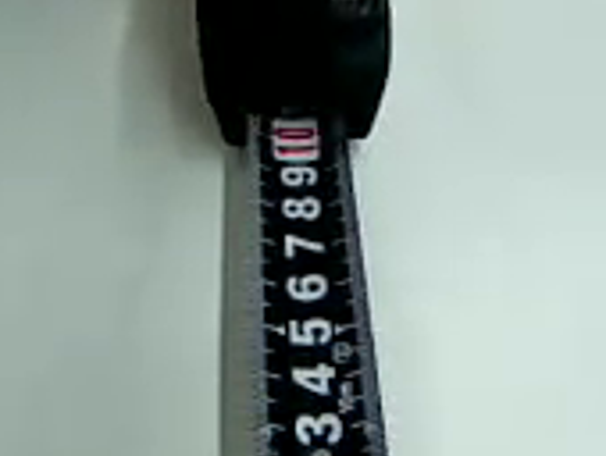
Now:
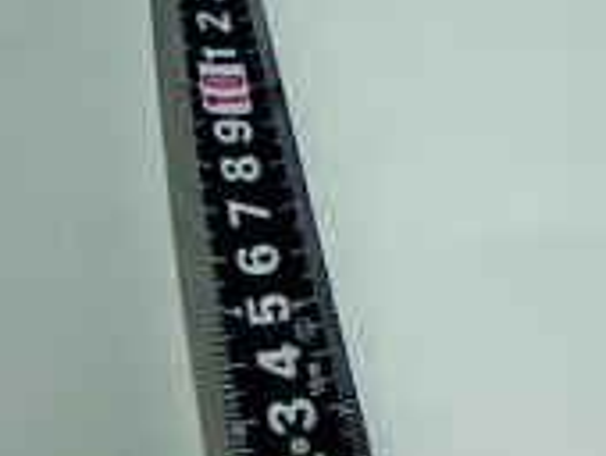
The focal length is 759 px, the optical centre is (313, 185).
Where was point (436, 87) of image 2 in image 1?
out of view
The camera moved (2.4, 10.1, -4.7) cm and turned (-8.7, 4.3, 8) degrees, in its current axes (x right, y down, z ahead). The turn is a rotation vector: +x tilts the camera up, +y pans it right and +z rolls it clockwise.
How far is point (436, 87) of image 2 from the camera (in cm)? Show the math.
Same point in image 1: out of view, so can't triangulate
Depth by eye: about 17.8 cm
